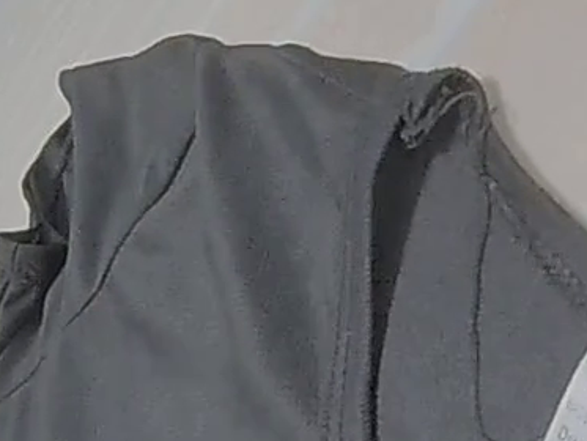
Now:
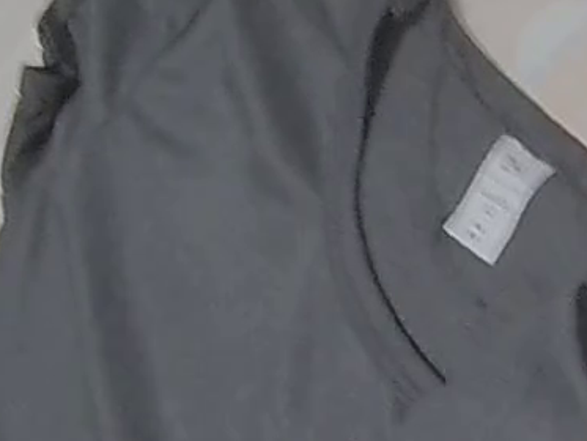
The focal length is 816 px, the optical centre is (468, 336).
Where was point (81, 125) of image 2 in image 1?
[63, 308]
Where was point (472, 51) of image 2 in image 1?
[531, 190]
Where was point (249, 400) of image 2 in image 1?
out of view
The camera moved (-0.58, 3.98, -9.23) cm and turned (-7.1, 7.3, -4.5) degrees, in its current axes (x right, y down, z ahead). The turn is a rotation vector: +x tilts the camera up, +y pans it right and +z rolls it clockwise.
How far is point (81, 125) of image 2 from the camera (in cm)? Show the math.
Match in image 1: (63, 308)
Lens distortion: too large to triangulate
Depth ≈ 36.2 cm
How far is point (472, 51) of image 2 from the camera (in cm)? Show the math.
Match in image 1: (531, 190)
Lens distortion: too large to triangulate
Depth ≈ 23.9 cm
